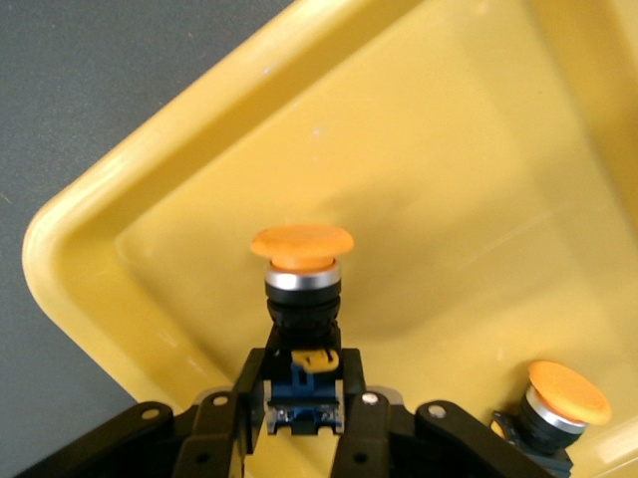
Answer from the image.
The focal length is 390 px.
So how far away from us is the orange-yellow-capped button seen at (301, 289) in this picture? 6 inches
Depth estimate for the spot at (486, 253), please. 8 inches
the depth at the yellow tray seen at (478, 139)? 7 inches
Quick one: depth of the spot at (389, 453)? 4 inches
